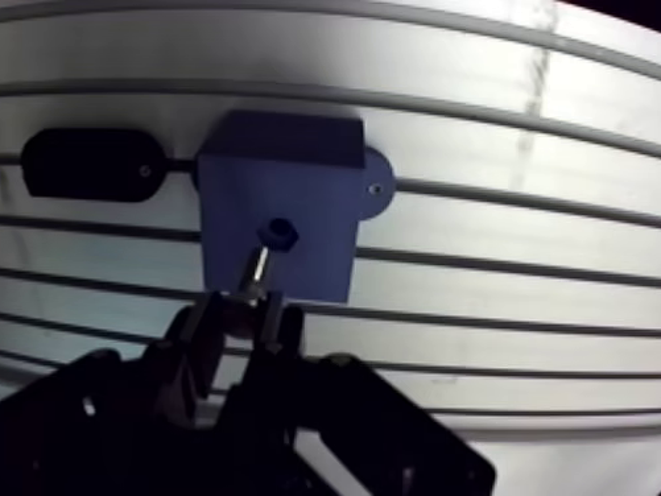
distant one of the point at (545, 227), the point at (585, 103) = The point at (545, 227)
the point at (318, 215) depth value = 23.0 cm
the point at (230, 189) distance from viewpoint = 22.4 cm
camera depth of the point at (227, 224) = 23.4 cm
real distance the point at (227, 224) to the point at (527, 337) = 24.3 cm
